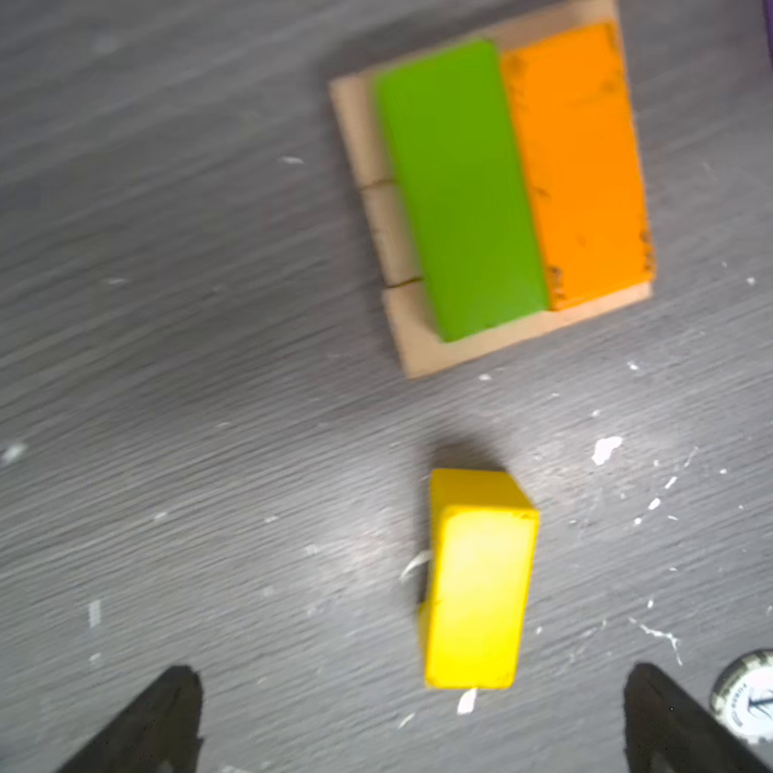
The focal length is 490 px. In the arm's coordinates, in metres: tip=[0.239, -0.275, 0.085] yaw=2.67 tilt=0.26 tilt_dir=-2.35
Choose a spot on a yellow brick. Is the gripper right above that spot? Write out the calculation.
Yellow brick: at (477, 583)
Going straight down, the gripper lands at: (380, 524)
Gap right in the picture ≈ 0.026 m
Gap up in the picture ≈ -0.006 m
Picture right, in the arm's axes = (cos(yaw), sin(yaw)) = (cos(2.67), sin(2.67)) = (-0.891, 0.454)
Picture up, in the arm's axes = (-sin(yaw), cos(yaw)) = (-0.454, -0.891)
Move = gap right * picture right + gap up * picture up = 0.026 * (-0.891, 0.454) + (-0.006) * (-0.454, -0.891) = (-0.020, 0.017) m
Goal = tip + move = (0.239, -0.275) + (-0.020, 0.017) = (0.219, -0.258) m
Length of the move = sqrt((-0.020)^2 + 0.017^2) = 0.026 m
Lined up (within 0.02 m)? 0.026 >= 0.02, so no
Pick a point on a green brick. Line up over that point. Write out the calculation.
Green brick: at (458, 190)
Going straight down, the gripper lands at: (380, 524)
Gap right in the picture ≈ 0.018 m
Gap up in the picture ≈ 0.095 m
Picture right, in the arm's axes = (cos(yaw), sin(yaw)) = (cos(2.67), sin(2.67)) = (-0.891, 0.454)
Picture up, in the arm's axes = (-sin(yaw), cos(yaw)) = (-0.454, -0.891)
Move = gap right * picture right + gap up * picture up = 0.018 * (-0.891, 0.454) + 0.095 * (-0.454, -0.891) = (-0.059, -0.076) m
Goal = tip + move = (0.239, -0.275) + (-0.059, -0.076) = (0.180, -0.351) m
Length of the move = sqrt((-0.059)^2 + (-0.076)^2) = 0.096 m
Lined up to begin with (within 0.02 m)? 0.096 >= 0.02, so no
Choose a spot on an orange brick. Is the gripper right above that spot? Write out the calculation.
Orange brick: at (575, 162)
Going straight down, the gripper lands at: (380, 524)
Gap right in the picture ≈ 0.046 m
Gap up in the picture ≈ 0.101 m
Picture right, in the arm's axes = (cos(yaw), sin(yaw)) = (cos(2.67), sin(2.67)) = (-0.891, 0.454)
Picture up, in the arm's axes = (-sin(yaw), cos(yaw)) = (-0.454, -0.891)
Move = gap right * picture right + gap up * picture up = 0.046 * (-0.891, 0.454) + 0.101 * (-0.454, -0.891) = (-0.087, -0.069) m
Goal = tip + move = (0.239, -0.275) + (-0.087, -0.069) = (0.152, -0.344) m
Length of the move = sqrt((-0.087)^2 + (-0.069)^2) = 0.111 m
Lined up (within 0.02 m)? 0.111 >= 0.02, so no
